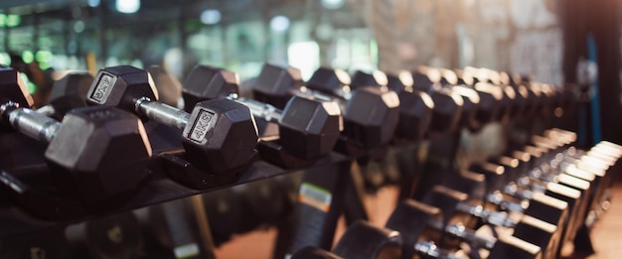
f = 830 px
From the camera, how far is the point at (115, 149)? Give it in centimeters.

76.3 centimeters.

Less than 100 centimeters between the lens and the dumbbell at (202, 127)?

Yes.

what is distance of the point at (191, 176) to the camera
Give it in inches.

34.5 inches.

